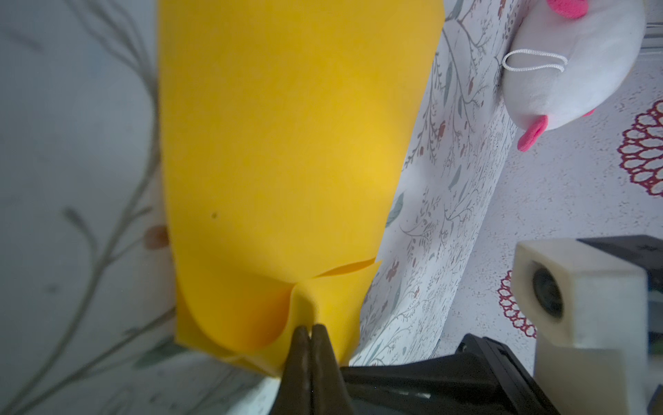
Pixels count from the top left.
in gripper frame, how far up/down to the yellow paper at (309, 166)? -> Up: 2.6 in
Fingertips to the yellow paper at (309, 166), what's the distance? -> 2.6 in
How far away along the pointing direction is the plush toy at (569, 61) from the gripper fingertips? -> 5.8 in
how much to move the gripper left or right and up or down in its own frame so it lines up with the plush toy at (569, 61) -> Right: 8.1 in, up: 4.0 in
